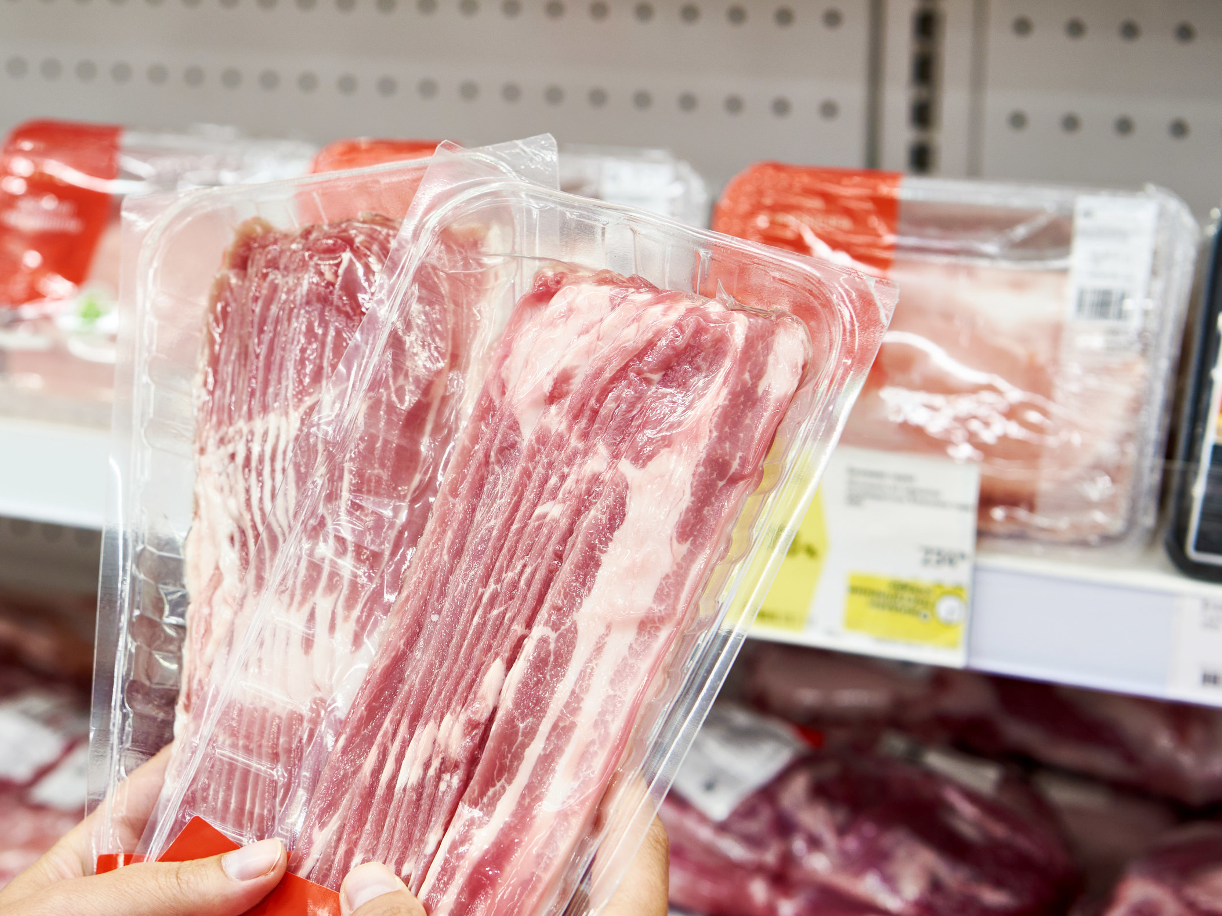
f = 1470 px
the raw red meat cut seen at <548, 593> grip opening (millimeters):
96
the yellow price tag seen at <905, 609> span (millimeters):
55
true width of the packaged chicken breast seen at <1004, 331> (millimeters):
242
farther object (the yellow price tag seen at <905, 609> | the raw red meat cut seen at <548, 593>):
yellow price tag
